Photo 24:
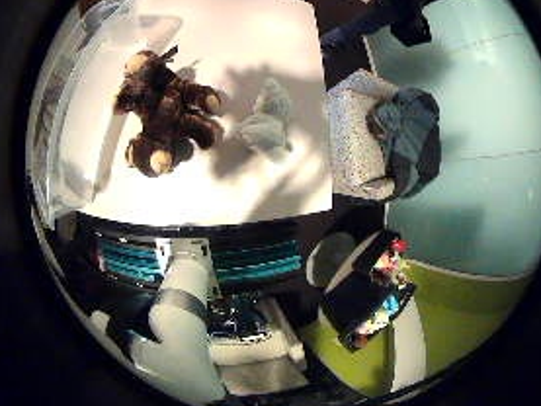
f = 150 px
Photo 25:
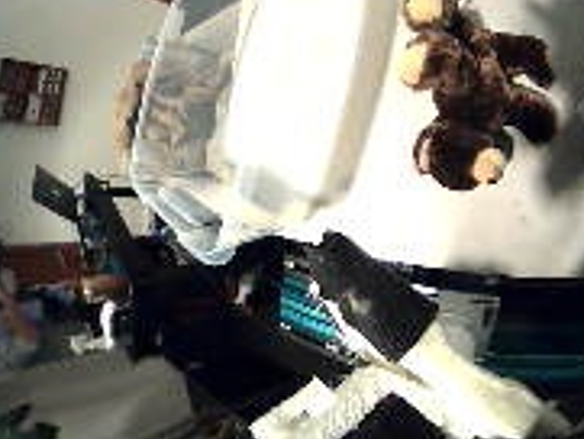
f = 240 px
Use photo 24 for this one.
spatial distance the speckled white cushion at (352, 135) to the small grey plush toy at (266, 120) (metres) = 0.772
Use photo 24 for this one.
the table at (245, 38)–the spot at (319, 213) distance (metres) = 1.316
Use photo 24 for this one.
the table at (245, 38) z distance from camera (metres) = 0.219
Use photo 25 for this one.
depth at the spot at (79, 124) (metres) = 1.610
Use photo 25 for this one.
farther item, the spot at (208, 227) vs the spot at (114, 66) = spot at (114, 66)
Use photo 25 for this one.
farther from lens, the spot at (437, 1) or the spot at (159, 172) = spot at (159, 172)
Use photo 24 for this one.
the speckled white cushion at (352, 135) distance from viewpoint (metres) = 0.744
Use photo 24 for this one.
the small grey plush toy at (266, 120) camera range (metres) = 0.226
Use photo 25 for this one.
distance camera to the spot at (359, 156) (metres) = 0.327
